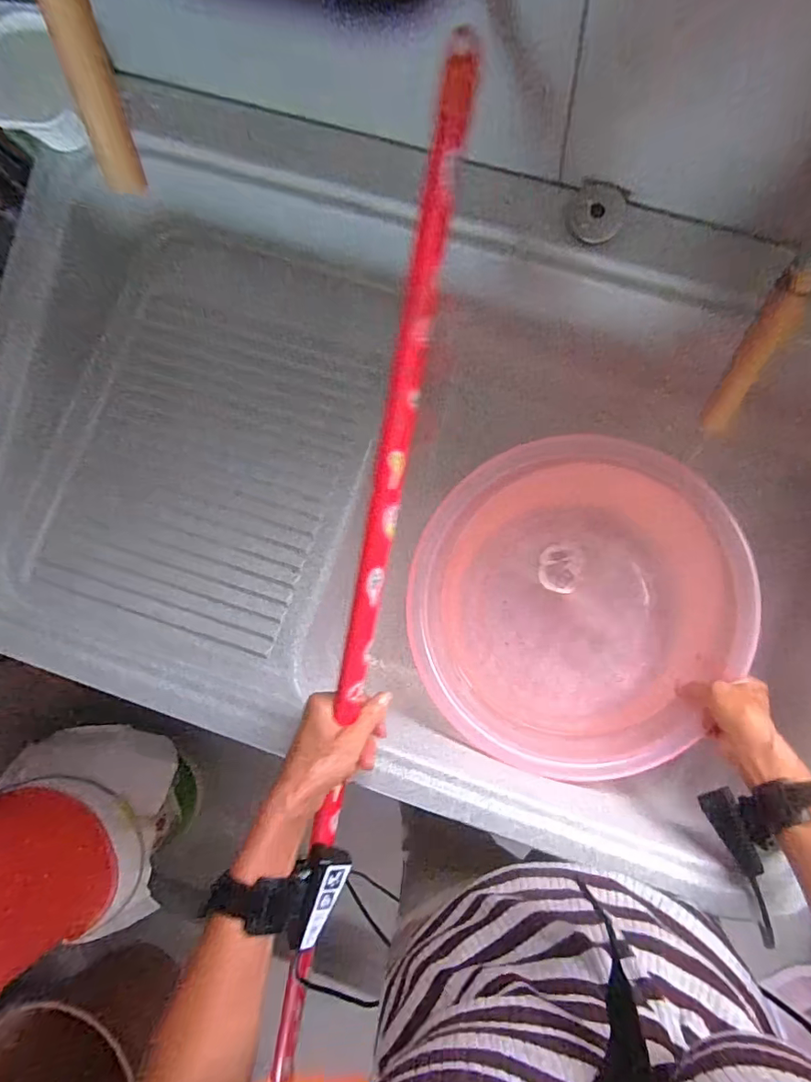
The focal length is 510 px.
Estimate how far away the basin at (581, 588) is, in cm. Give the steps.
Edge pixels: (405, 608), (761, 608)
Actual size ≈ 40.1 cm
Size in the image = 761 − 405 = 356 px
Depth = focal length × actual size ÷ size in the image = 510 × 40.1 ÷ 356 = 57.4 cm
